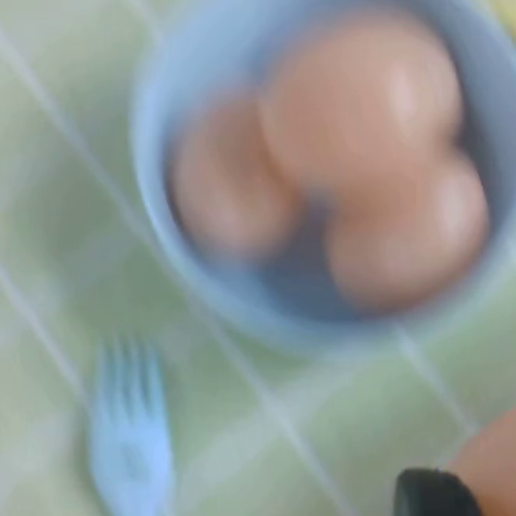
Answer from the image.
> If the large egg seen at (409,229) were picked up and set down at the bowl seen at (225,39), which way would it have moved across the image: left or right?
left
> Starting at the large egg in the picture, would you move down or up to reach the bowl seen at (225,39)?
up
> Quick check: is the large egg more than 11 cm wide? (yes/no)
no
